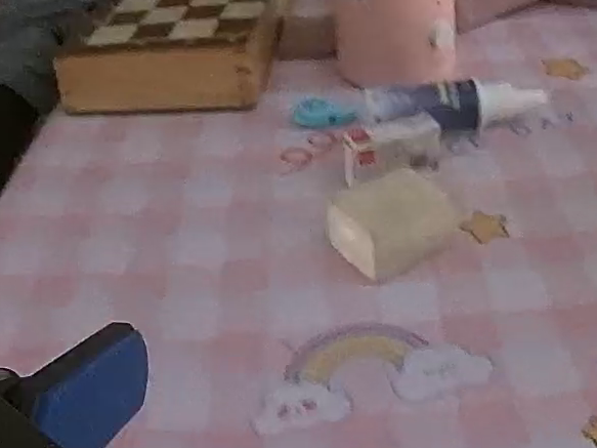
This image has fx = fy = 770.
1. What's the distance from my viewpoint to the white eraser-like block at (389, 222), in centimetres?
Looks like 37.7 centimetres.
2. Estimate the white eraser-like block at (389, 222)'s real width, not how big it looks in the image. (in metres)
About 0.061 metres, judging by the image.
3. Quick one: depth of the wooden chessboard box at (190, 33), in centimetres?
52.4 centimetres.
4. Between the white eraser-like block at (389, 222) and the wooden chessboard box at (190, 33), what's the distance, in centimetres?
Roughly 23.3 centimetres in a straight line.
